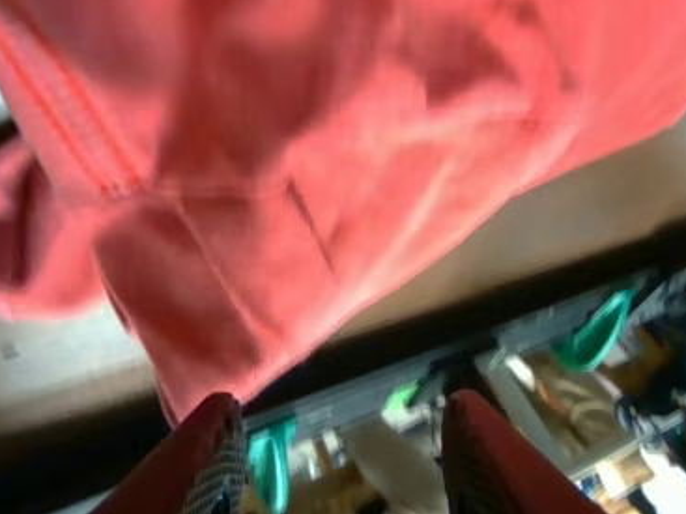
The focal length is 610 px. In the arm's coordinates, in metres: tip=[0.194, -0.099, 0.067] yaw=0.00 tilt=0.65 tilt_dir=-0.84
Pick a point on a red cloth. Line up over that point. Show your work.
Red cloth: pixel (303, 114)
Spot straight below the gripper: (200, 140)
Error right in the image ≈ 0.023 m
Error up in the image ≈ -0.001 m
Image right, in the arm's axes = (cos(yaw), sin(yaw)) = (cos(0.00), sin(0.00)) = (1.000, 0.000)
Image up, in the arm's axes = (-sin(yaw), cos(yaw)) = (0.000, 1.000)
Move = error right × image right + error up × image up = 0.023 × (1.000, 0.000) + (-0.001) × (0.000, 1.000) = (0.023, -0.001) m
Target = tip + move = (0.194, -0.099) + (0.023, -0.001) = (0.217, -0.100) m
Distance to move = √(0.023² + (-0.001)²) = 0.023 m
Lined up before the move (within 0.02 m)? 0.023 ≥ 0.02, so no
